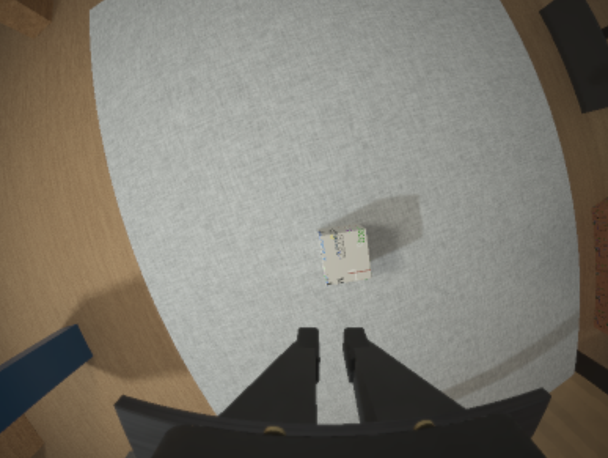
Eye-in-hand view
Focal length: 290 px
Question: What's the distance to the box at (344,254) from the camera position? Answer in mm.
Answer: The camera is 419 mm from the box at (344,254).

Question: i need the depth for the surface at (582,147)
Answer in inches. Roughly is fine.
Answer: I'd estimate 41 in.

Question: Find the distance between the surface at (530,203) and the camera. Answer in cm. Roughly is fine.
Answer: Approximately 48 cm.

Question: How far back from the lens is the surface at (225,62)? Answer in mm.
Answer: I'd say 465 mm.

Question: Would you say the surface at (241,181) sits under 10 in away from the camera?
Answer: no

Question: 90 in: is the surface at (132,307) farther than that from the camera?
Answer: no

